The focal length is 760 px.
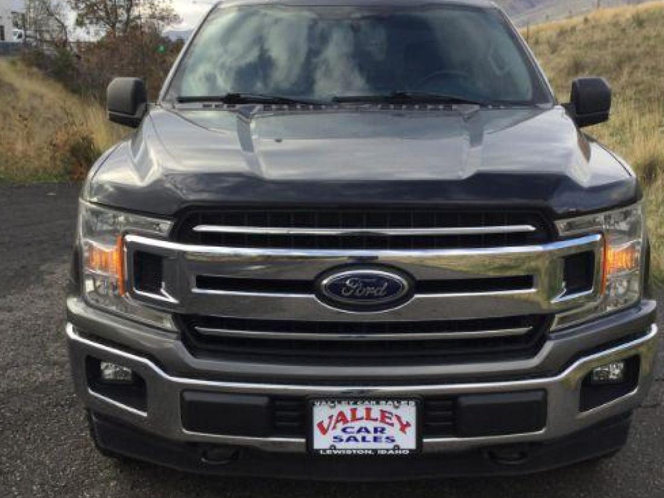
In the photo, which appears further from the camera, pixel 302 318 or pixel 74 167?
pixel 74 167

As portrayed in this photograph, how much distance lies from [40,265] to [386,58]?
11.5ft

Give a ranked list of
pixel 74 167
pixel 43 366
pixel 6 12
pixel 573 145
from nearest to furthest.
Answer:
pixel 573 145 → pixel 43 366 → pixel 74 167 → pixel 6 12

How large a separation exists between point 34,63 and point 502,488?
32578mm

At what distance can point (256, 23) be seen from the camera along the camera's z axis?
147 inches

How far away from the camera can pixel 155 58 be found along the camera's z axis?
66.7ft

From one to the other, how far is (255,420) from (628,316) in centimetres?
117

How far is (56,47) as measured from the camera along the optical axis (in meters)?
31.7

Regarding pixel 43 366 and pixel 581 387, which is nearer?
pixel 581 387

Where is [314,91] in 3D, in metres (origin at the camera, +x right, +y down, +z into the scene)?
(-0.08, -0.68, 3.27)

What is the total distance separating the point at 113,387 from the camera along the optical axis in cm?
233

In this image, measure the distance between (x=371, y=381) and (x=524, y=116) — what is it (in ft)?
4.62

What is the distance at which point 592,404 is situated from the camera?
7.48 feet

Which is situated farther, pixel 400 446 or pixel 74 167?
pixel 74 167

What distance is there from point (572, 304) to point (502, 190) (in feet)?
1.30

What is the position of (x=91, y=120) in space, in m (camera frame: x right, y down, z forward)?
(-3.75, -2.01, 11.84)

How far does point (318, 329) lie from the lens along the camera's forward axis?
2154 mm

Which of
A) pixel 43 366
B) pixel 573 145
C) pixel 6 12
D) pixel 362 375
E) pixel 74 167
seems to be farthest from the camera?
pixel 6 12

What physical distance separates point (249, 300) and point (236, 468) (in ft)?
1.82

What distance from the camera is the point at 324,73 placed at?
11.0 feet

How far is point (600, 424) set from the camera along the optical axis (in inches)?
92.5

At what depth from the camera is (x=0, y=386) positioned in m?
3.56

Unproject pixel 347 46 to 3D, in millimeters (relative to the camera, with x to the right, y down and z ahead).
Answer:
(70, -940, 3513)
